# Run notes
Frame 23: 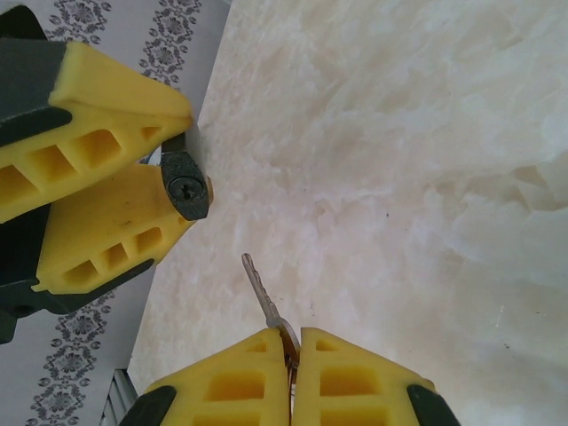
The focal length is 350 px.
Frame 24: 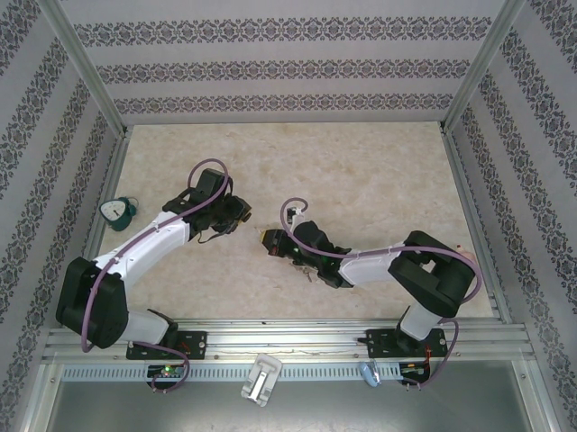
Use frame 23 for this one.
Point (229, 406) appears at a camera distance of 5.8 centimetres.
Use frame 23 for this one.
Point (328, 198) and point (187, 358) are 24.4 centimetres apart.
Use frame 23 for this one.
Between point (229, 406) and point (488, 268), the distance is 13.4 centimetres.
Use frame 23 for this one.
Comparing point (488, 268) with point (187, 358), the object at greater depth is point (187, 358).
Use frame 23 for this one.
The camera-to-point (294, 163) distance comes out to 30.0 centimetres.
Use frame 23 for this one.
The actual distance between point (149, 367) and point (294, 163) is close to 34.3 centimetres.
